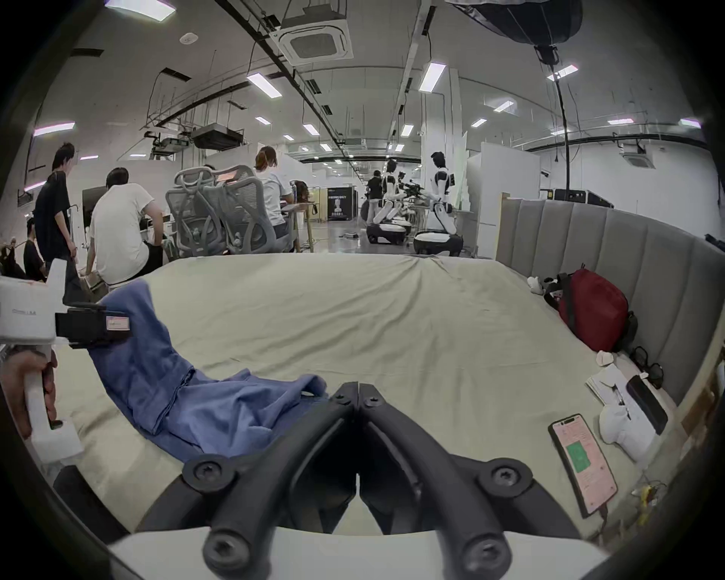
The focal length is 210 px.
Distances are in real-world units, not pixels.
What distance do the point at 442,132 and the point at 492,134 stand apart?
245.5 cm

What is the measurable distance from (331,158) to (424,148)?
11.762ft

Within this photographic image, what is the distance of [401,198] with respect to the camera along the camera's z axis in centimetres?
344.9

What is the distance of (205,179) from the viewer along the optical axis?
1283 mm

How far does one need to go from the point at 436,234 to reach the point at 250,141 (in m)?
7.21

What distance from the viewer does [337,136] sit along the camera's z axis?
6.80 metres

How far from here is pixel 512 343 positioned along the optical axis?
0.38m

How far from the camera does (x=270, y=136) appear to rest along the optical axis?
19.870 ft

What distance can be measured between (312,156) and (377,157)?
2.44 meters

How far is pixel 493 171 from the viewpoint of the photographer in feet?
7.76

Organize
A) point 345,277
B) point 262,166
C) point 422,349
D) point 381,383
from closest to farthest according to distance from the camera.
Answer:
1. point 381,383
2. point 422,349
3. point 345,277
4. point 262,166

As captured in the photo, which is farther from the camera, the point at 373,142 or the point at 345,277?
the point at 373,142

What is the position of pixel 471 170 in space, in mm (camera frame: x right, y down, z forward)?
(1806, -1987, 2902)

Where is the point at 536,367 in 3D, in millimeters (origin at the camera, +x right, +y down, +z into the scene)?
(334, 148, 306)

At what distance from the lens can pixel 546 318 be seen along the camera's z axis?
46.3 centimetres

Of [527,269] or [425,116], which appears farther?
[425,116]

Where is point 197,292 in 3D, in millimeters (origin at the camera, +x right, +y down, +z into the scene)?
(-577, 6, 610)

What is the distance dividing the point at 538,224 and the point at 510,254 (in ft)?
0.79

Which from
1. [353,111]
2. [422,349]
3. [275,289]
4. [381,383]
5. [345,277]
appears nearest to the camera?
[381,383]

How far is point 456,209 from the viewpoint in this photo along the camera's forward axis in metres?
3.14

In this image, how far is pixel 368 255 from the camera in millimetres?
1047

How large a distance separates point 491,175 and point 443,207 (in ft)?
2.89

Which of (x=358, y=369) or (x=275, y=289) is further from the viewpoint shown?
(x=275, y=289)
